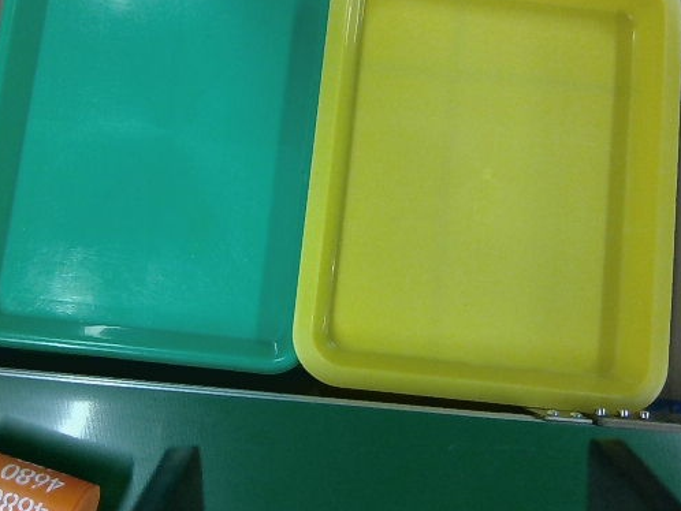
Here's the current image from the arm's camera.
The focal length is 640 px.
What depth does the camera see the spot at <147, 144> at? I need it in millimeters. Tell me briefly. The spot at <147, 144> sits about 474 millimetres away.
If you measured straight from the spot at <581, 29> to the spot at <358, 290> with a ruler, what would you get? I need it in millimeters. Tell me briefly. Best guess: 268 millimetres.
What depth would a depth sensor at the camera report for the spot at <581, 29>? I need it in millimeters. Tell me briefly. Around 488 millimetres.
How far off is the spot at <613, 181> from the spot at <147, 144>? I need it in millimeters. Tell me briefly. I get 352 millimetres.
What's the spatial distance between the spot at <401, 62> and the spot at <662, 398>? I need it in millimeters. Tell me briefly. I'd say 317 millimetres.
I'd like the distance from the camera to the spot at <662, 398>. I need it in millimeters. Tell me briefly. 471 millimetres from the camera.
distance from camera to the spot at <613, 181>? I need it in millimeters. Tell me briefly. The depth is 479 millimetres.
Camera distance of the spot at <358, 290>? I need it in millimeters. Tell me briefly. Depth: 468 millimetres.
